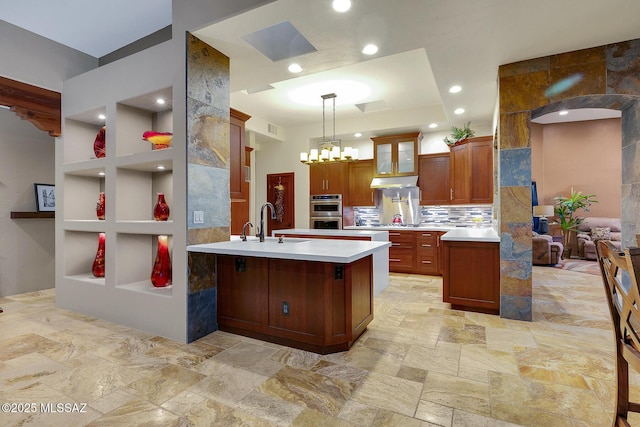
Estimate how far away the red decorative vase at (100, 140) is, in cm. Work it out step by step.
Edges: (101, 127), (101, 158)
Physical size ≈ 36.4 cm
Size in the image = 158 - 127 = 31 px
Focal length ≈ 310 px
Distance = focal length · physical size / size in the image = 310 · 36.4 / 31 = 364.0 cm
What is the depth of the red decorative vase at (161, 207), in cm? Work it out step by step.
Edges: (161, 192), (161, 221)
Physical size ≈ 29.3 cm
Size in the image = 221 - 192 = 29 px
Distance = focal length · physical size / size in the image = 310 · 29.3 / 29 = 313.2 cm
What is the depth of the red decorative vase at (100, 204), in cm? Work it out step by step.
Edges: (100, 192), (100, 220)
Physical size ≈ 33.5 cm
Size in the image = 220 - 192 = 28 px
Distance = focal length · physical size / size in the image = 310 · 33.5 / 28 = 370.9 cm
